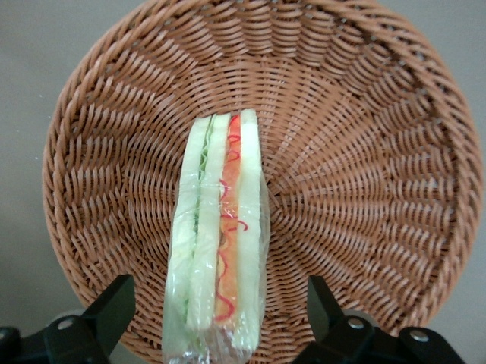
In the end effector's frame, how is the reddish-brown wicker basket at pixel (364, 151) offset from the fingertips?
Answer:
0.104 m to the right / 0.068 m up / 0.072 m forward
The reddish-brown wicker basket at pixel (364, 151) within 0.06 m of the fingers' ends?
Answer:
No
